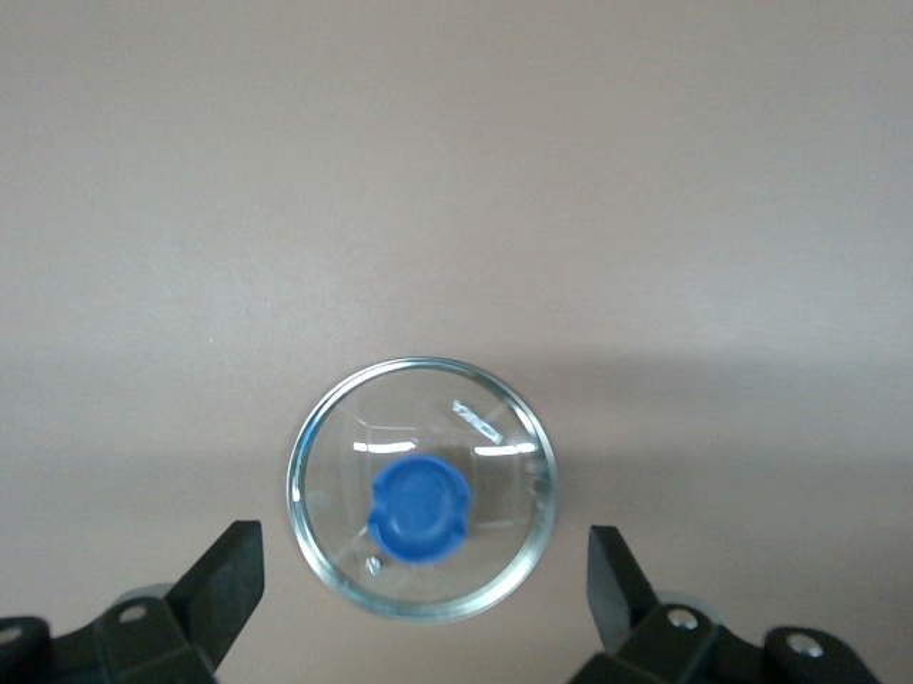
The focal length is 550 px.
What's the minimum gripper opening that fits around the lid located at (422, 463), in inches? 6.9 in
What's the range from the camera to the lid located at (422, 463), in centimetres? 30.9 cm
